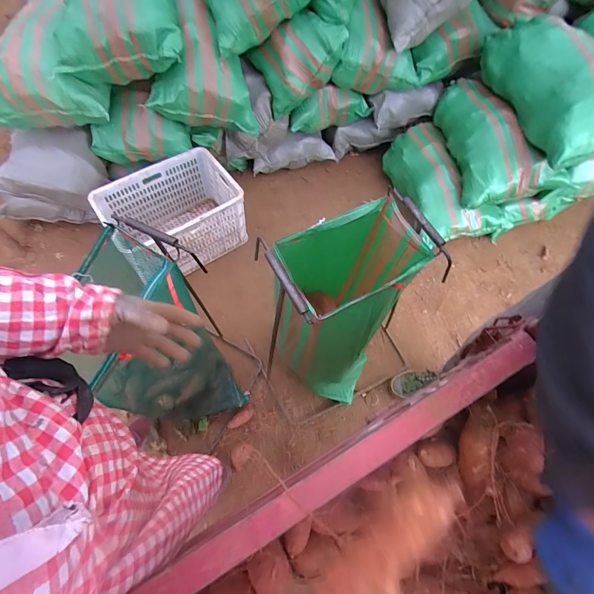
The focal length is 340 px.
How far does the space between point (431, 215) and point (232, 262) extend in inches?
36.79

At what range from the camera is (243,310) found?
1.508m

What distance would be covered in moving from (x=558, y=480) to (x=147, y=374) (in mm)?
970

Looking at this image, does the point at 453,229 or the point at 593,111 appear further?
the point at 453,229

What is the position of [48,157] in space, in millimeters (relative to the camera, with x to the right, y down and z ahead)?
(-1015, -572, 1380)

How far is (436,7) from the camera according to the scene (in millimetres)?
1252

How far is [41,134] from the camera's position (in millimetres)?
1322

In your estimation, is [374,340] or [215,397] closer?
[215,397]

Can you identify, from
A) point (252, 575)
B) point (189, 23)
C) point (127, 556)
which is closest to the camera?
point (127, 556)

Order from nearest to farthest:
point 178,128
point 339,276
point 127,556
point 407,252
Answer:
point 127,556, point 407,252, point 339,276, point 178,128

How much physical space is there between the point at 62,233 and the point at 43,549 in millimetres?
1793

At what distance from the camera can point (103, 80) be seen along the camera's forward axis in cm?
124.1

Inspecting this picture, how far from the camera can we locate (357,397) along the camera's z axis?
1.306 meters

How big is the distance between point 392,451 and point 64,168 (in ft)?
5.428

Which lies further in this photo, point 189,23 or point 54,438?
point 189,23

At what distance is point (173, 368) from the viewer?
1027 mm

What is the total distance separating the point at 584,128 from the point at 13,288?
5.287 ft

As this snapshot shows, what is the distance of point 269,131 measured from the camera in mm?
1548

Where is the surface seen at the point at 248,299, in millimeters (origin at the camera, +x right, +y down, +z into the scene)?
(-218, 13, 1529)

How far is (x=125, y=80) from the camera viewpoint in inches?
50.36

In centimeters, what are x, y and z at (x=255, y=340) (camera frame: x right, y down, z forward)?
(-18.2, 19.1, 147.6)

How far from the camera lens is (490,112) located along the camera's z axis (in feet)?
4.638

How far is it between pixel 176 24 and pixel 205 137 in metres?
0.437
